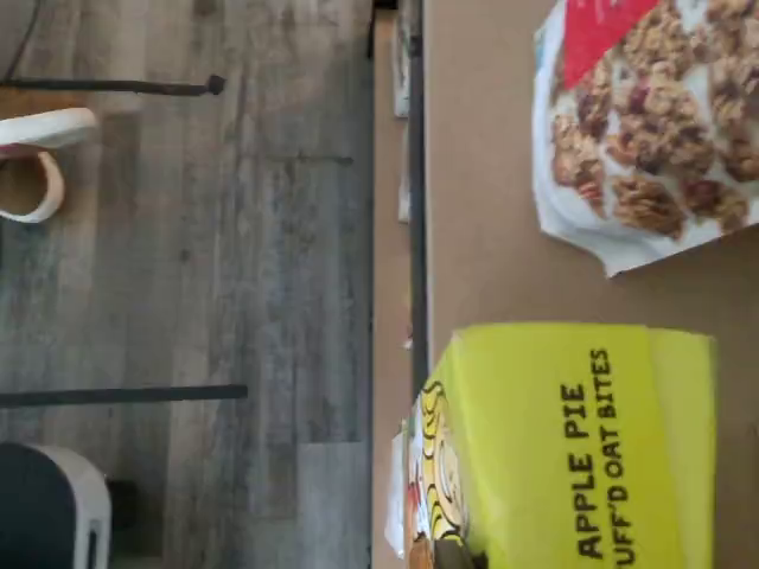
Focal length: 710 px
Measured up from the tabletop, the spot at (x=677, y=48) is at 4.0 inches.
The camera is 11.2 inches above the tabletop.
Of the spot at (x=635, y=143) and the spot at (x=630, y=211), the spot at (x=630, y=211) is lower.
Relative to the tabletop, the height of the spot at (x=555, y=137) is 1.4 inches.
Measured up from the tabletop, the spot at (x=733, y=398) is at 0.0 inches.
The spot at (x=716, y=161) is 3.8 inches above the tabletop.
